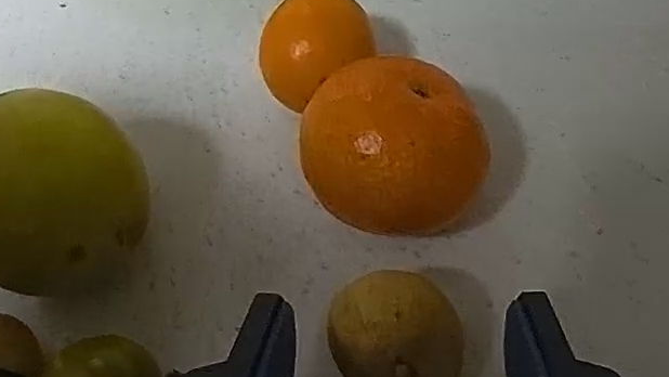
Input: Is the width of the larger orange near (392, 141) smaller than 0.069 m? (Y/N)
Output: Y.
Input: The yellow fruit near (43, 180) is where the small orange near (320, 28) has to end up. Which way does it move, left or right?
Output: Left.
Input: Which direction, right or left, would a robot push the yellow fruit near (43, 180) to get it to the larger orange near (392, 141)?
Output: Right.
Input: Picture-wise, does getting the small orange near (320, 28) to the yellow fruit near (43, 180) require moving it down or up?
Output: Down.
